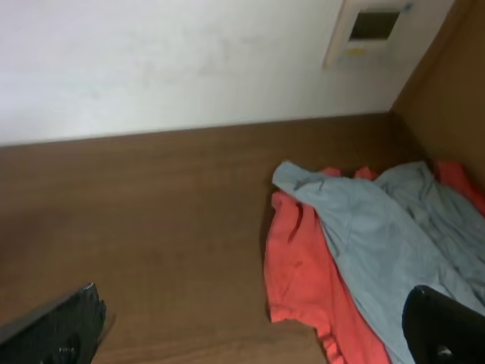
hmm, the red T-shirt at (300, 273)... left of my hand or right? Right
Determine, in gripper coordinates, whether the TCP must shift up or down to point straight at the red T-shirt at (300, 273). Down
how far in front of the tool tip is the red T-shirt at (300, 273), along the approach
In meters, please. 0.315 m
